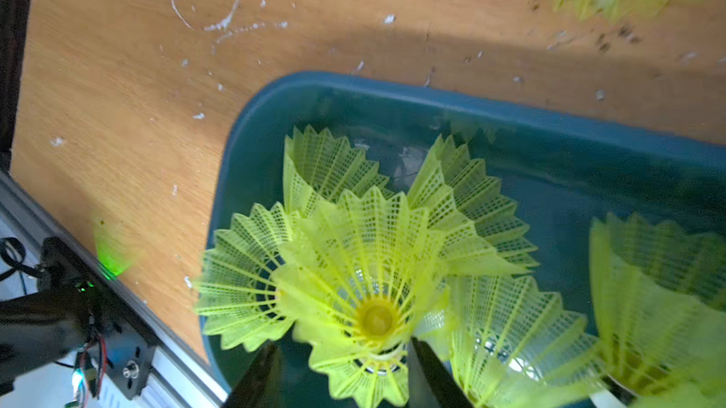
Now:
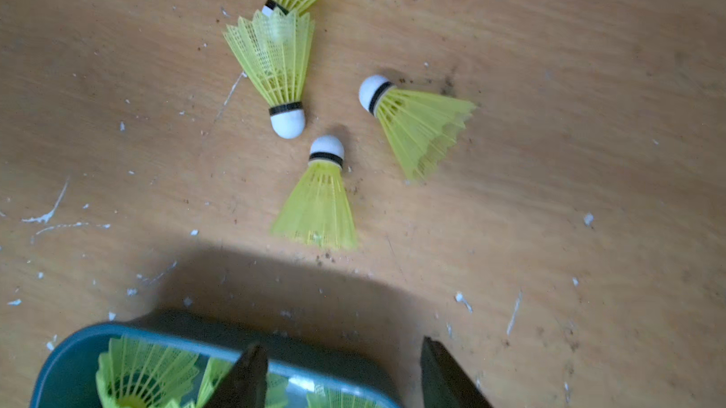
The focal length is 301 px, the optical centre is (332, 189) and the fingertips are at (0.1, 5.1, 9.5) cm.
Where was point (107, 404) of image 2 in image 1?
[293, 188]
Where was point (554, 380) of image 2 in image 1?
out of view
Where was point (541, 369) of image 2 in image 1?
out of view
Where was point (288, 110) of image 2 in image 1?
out of view
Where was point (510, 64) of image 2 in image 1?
out of view
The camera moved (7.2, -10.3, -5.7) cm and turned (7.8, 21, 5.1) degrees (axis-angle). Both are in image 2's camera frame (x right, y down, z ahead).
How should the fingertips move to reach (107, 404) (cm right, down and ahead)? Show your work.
In image 1: (293, 188)
Lens distortion: small, but non-square pixels can throw off triangulation
Depth by eye ≈ 18.9 cm
Right of the camera ≈ -14.2 cm
Down from the camera ≈ 12.6 cm
Offset = (right, down, depth) - fingertips = (-14.2, 12.6, 18.9) - (0.1, 5.1, 9.5) = (-14.3, 7.5, 9.4) cm
If I closed now, would that point be between the fingertips? no
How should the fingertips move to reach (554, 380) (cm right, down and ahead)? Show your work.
In image 1: out of view, so can't triangulate
Depth by eye ≈ 22.1 cm
Right of the camera ≈ 16.4 cm
Down from the camera ≈ 13.1 cm
Offset = (right, down, depth) - fingertips = (16.4, 13.1, 22.1) - (0.1, 5.1, 9.5) = (16.3, 8.0, 12.6) cm
If I closed now, would that point be between the fingertips? no
